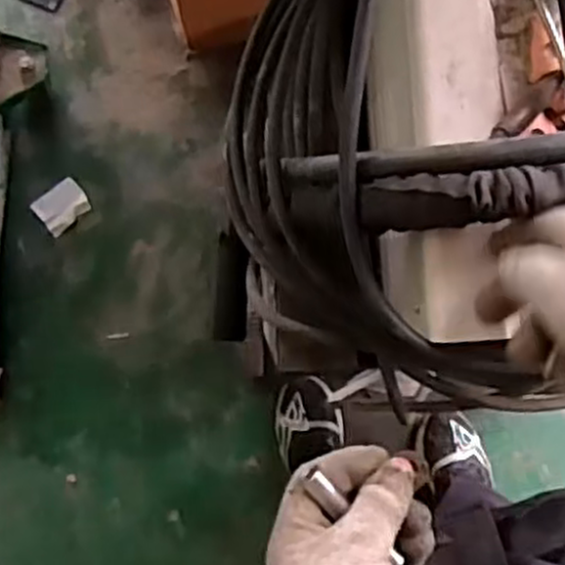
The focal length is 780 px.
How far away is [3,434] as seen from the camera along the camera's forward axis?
1298 millimetres

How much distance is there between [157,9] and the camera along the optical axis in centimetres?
131.6

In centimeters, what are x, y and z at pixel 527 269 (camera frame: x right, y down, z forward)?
(13.3, -0.7, 42.8)

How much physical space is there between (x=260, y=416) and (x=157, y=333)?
220 mm

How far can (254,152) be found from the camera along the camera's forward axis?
635mm

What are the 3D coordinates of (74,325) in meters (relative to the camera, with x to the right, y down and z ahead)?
(-0.349, 0.073, 1.310)

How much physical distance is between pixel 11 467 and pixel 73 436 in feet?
0.37

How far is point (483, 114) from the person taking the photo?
510 millimetres

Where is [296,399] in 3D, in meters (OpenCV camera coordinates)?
(0.022, 0.187, 1.272)

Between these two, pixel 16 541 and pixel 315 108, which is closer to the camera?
pixel 315 108

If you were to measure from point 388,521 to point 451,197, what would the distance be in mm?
191

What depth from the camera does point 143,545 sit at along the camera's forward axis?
1.30m

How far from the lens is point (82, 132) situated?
4.349 ft

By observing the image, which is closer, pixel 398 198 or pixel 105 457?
pixel 398 198

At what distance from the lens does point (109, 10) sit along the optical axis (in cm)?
132.8

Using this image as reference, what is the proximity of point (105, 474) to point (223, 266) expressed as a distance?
67.1cm

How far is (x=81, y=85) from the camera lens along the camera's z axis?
1.33 m

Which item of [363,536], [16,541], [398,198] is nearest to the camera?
[363,536]

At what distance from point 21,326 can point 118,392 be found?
19.7 centimetres

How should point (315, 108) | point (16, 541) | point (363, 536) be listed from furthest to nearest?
point (16, 541) → point (315, 108) → point (363, 536)

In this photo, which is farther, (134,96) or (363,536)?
(134,96)

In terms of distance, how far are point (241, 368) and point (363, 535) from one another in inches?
34.58

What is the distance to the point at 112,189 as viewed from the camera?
133.4 centimetres
